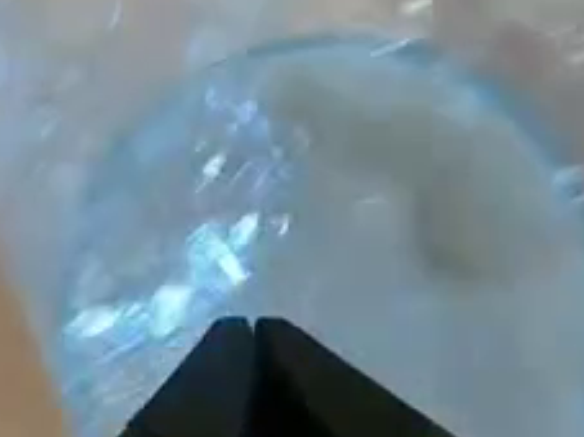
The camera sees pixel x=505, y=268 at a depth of 23.9 centimetres.
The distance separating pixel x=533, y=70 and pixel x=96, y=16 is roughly 12.6 centimetres.
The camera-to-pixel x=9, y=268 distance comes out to 22.4 centimetres.
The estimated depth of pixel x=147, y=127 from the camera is 23.2 centimetres.
